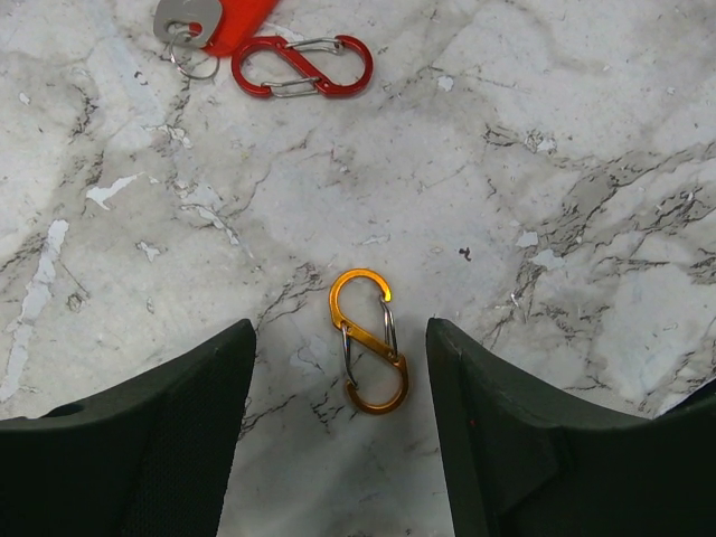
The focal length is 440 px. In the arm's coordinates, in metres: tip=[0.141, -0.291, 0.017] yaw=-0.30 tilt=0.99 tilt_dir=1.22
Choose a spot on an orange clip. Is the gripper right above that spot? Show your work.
Orange clip: at (369, 341)
Going straight down, the gripper lands at: (340, 328)
Offset right in the image ≈ 0.010 m
Offset up in the image ≈ -0.004 m
Image right, in the arm's axes = (cos(yaw), sin(yaw)) = (cos(-0.30), sin(-0.30)) = (0.955, -0.296)
Image up, in the arm's axes = (-sin(yaw), cos(yaw)) = (0.296, 0.955)
Move = offset right · image right + offset up · image up = 0.010 · (0.955, -0.296) + (-0.004) · (0.296, 0.955) = (0.008, -0.007) m
Target = tip + move = (0.141, -0.291) + (0.008, -0.007) = (0.149, -0.298) m
Distance to move = √(0.008² + (-0.007)²) = 0.011 m
Lined up (within 0.02 m)? 0.011 < 0.02, so yes
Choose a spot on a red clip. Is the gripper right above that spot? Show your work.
Red clip: at (303, 67)
Going straight down, the gripper lands at: (340, 328)
Offset right in the image ≈ -0.013 m
Offset up in the image ≈ 0.093 m
Image right, in the arm's axes = (cos(yaw), sin(yaw)) = (cos(-0.30), sin(-0.30)) = (0.955, -0.296)
Image up, in the arm's axes = (-sin(yaw), cos(yaw)) = (0.296, 0.955)
Move = offset right · image right + offset up · image up = -0.013 · (0.955, -0.296) + 0.093 · (0.296, 0.955) = (0.015, 0.093) m
Target = tip + move = (0.141, -0.291) + (0.015, 0.093) = (0.156, -0.198) m
Distance to move = √(0.015² + 0.093²) = 0.094 m
Lined up (within 0.02 m)? 0.094 ≥ 0.02, so no
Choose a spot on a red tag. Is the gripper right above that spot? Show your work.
Red tag: at (242, 19)
Going straight down, the gripper lands at: (340, 328)
Offset right in the image ≈ -0.036 m
Offset up in the image ≈ 0.112 m
Image right, in the arm's axes = (cos(yaw), sin(yaw)) = (cos(-0.30), sin(-0.30)) = (0.955, -0.296)
Image up, in the arm's axes = (-sin(yaw), cos(yaw)) = (0.296, 0.955)
Move = offset right · image right + offset up · image up = -0.036 · (0.955, -0.296) + 0.112 · (0.296, 0.955) = (-0.001, 0.118) m
Target = tip + move = (0.141, -0.291) + (-0.001, 0.118) = (0.140, -0.173) m
Distance to move = √((-0.001)² + 0.118²) = 0.118 m
Lined up (within 0.02 m)? 0.118 ≥ 0.02, so no
